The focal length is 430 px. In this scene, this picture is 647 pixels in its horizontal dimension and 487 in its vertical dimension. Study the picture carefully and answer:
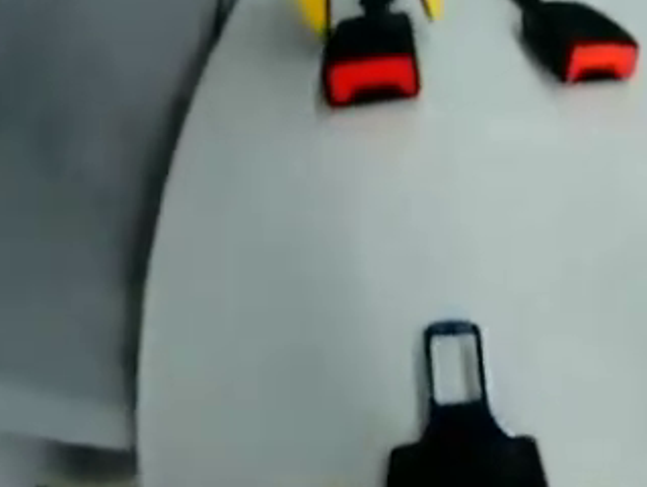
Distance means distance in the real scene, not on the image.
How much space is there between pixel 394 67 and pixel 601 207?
119mm

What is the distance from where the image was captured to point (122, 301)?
0.209m

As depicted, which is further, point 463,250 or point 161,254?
point 161,254

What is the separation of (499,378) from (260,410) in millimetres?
91

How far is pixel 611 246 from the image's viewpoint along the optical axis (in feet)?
0.488

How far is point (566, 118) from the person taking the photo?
19.0 cm

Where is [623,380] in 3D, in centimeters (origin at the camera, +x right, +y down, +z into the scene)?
(10.7, 4.7, 12.1)

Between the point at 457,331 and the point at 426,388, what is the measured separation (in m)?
0.024

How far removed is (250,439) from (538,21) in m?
0.262

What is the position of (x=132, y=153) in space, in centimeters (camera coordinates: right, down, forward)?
(-12.4, -6.0, 25.2)

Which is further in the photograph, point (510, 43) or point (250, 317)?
point (510, 43)

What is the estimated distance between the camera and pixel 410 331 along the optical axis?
6.08 inches

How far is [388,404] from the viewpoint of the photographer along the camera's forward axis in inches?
5.63

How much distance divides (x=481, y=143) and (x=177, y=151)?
17.6cm

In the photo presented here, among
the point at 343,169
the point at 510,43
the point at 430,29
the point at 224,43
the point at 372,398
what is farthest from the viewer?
the point at 224,43

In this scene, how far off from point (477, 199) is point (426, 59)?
0.111 m

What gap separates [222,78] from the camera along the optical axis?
11.21 inches

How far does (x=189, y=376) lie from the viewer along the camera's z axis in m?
0.172

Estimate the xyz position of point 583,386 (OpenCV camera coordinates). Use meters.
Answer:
(0.090, 0.049, 0.125)

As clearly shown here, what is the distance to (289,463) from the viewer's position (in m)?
0.142

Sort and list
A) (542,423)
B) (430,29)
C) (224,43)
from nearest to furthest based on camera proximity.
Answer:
(542,423), (430,29), (224,43)

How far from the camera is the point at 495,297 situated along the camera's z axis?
0.152m

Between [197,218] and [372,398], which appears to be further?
[197,218]
